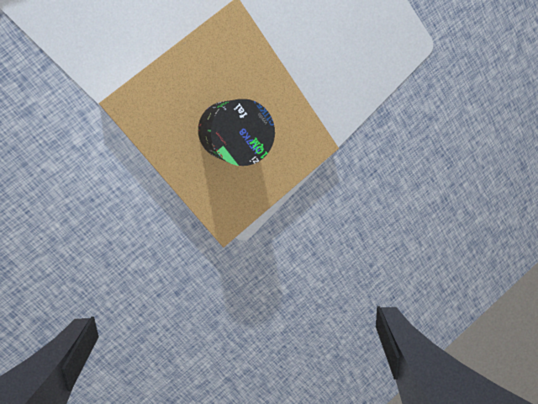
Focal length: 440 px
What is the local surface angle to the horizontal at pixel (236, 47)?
0 degrees

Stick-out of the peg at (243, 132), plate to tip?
5.6 centimetres

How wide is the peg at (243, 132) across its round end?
4.8 centimetres

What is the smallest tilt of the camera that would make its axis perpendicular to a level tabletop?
21 degrees

